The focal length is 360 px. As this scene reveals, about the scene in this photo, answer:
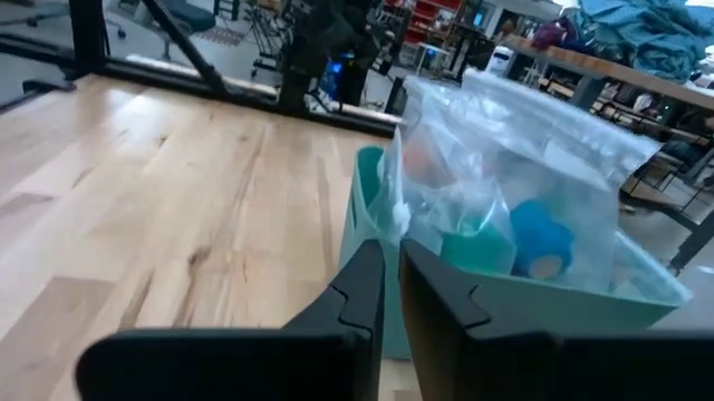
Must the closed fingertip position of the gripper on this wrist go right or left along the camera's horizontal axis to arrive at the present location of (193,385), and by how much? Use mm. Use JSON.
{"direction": "left", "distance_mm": 26}

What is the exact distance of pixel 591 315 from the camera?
0.266 metres

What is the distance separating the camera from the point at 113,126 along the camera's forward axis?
0.508 meters

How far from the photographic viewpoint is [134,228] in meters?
0.353

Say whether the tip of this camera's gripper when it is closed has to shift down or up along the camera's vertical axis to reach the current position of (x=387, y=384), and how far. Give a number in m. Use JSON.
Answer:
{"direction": "down", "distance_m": 0.128}

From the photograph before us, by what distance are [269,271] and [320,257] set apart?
0.205ft

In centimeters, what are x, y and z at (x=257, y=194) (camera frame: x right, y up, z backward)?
(-12.7, 0.6, -46.8)

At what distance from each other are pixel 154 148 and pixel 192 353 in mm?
533

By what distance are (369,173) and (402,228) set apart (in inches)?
4.93

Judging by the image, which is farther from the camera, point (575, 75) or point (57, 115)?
point (575, 75)

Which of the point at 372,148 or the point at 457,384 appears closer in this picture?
the point at 457,384

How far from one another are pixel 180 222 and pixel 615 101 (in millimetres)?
2662

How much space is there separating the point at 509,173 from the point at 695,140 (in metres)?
2.793

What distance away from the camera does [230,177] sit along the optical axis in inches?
19.10

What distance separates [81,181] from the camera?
0.390 m

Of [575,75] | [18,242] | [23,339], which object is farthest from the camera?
[575,75]

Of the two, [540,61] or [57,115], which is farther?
[540,61]

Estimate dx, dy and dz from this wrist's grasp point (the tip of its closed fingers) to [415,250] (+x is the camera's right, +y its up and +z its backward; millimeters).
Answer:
(6, 5, 13)

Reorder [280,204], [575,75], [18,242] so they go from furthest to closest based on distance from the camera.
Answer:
1. [575,75]
2. [280,204]
3. [18,242]

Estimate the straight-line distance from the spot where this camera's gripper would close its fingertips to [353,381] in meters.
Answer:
0.072

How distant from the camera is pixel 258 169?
1.715 ft

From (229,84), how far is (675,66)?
1.729 m

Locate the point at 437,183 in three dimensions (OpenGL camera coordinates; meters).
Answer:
(0.066, 0.012, -0.287)

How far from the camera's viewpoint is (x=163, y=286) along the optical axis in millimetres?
304

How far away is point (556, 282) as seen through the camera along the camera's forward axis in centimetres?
33.2

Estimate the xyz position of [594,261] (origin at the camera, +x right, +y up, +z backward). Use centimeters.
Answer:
(19.7, -5.2, -29.6)

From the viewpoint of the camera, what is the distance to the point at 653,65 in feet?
4.795
